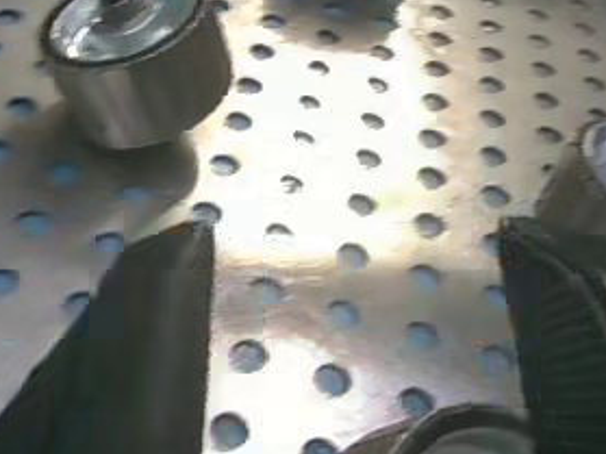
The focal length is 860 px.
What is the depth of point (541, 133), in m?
0.220
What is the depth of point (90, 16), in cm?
17.5
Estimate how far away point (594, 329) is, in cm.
7.8
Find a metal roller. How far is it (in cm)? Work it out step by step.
Position in the image: (135, 46)
Endpoints: (57, 83), (219, 29)
Size in pixels = √((219 − 57)² + (83 − 29)²) = 171 px
Actual size ≈ 3.4 cm
Depth = focal length × actual size ÷ size in pixels = 860 × 3.4 ÷ 171 = 17.1 cm
